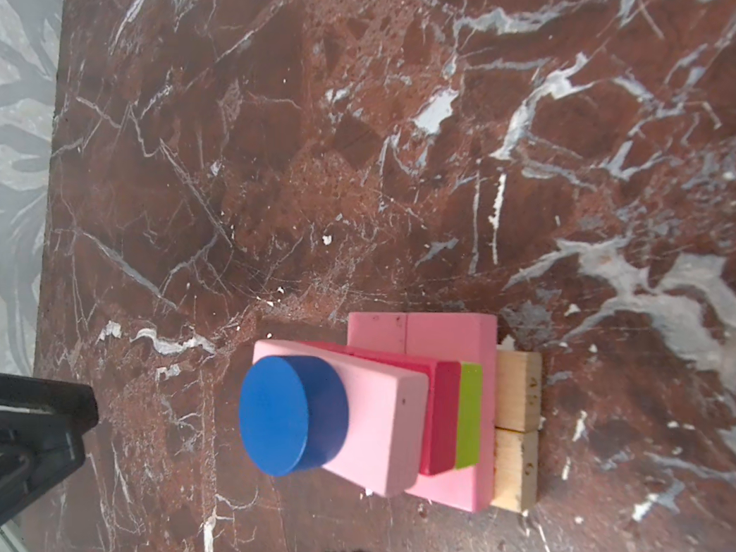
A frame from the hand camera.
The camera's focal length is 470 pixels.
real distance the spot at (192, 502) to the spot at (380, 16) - 29.4 centimeters.
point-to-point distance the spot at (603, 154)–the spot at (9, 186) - 70.4 centimeters.
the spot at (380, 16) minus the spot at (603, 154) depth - 7.4 centimeters.
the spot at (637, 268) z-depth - 15.8 centimeters.
